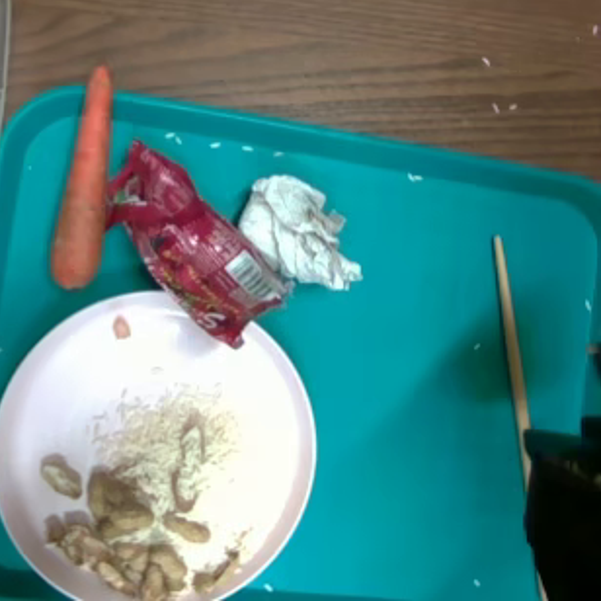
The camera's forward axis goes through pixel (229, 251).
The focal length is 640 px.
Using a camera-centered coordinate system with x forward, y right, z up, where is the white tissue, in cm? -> (36.4, 3.6, 1.3)
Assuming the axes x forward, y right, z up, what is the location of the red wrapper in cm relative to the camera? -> (37.5, -1.5, -0.5)
